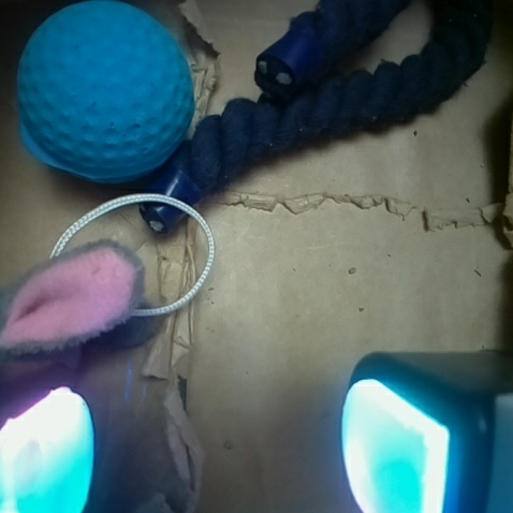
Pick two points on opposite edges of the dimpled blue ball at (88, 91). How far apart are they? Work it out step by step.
Actual size ~ 3.7 cm
Endpoints: (18, 91), (192, 91)
Size in pixels = 192 - 18 = 174 px
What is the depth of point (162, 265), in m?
0.10
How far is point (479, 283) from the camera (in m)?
0.11
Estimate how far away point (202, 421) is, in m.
0.10
